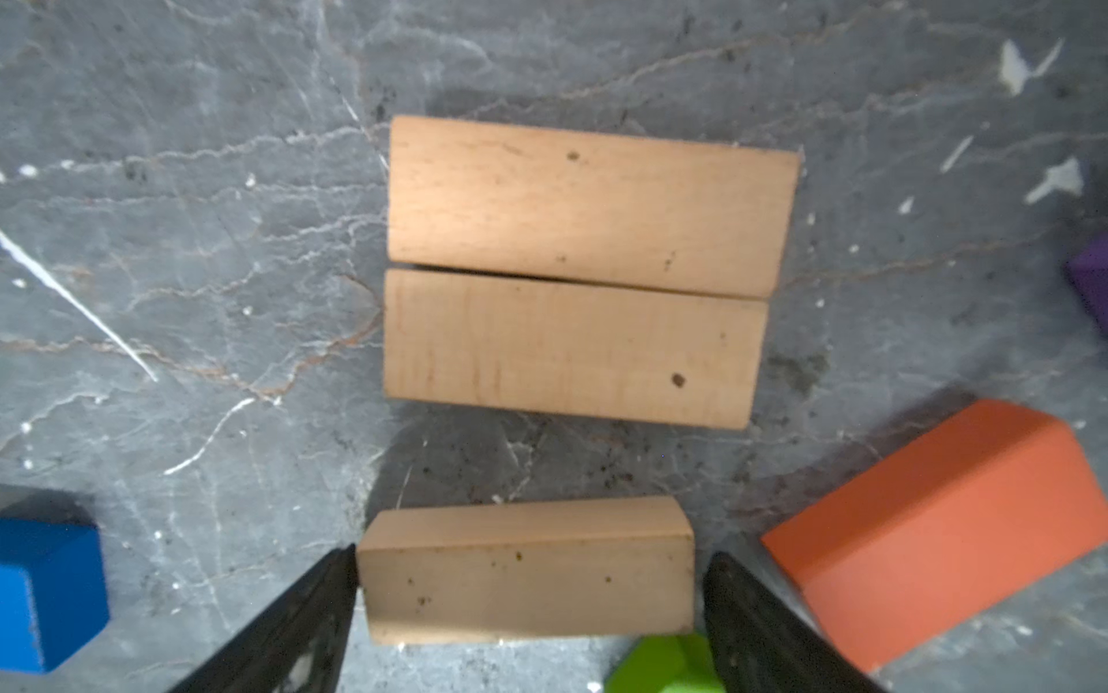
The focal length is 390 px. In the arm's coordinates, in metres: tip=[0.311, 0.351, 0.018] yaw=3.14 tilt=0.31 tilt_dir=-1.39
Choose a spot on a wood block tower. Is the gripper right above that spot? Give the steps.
Wood block tower: pixel (581, 270)
Going straight down, the gripper lands at: (526, 569)
Error right in the image ~ 0.011 m
Error up in the image ~ 0.067 m
Image right, in the arm's axes = (cos(yaw), sin(yaw)) = (cos(3.14), sin(3.14)) = (-1.000, 0.002)
Image up, in the arm's axes = (-sin(yaw), cos(yaw)) = (-0.002, -1.000)
Move = error right * image right + error up * image up = 0.011 * (-1.000, 0.002) + 0.067 * (-0.002, -1.000) = (-0.011, -0.067) m
New position = tip + move = (0.311, 0.351) + (-0.011, -0.067) = (0.300, 0.284) m
Distance to move = sqrt((-0.011)**2 + (-0.067)**2) = 0.068 m
Lined up (within 0.02 m)? 0.068 >= 0.02, so no
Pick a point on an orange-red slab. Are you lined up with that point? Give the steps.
Orange-red slab: pixel (935, 540)
Going straight down, the gripper lands at: (526, 569)
Error right in the image ~ 0.086 m
Error up in the image ~ 0.015 m
Image right, in the arm's axes = (cos(yaw), sin(yaw)) = (cos(3.14), sin(3.14)) = (-1.000, 0.002)
Image up, in the arm's axes = (-sin(yaw), cos(yaw)) = (-0.002, -1.000)
Move = error right * image right + error up * image up = 0.086 * (-1.000, 0.002) + 0.015 * (-0.002, -1.000) = (-0.086, -0.015) m
New position = tip + move = (0.311, 0.351) + (-0.086, -0.015) = (0.225, 0.336) m
Distance to move = sqrt((-0.086)**2 + (-0.015)**2) = 0.087 m
Lined up (within 0.02 m)? 0.087 >= 0.02, so no
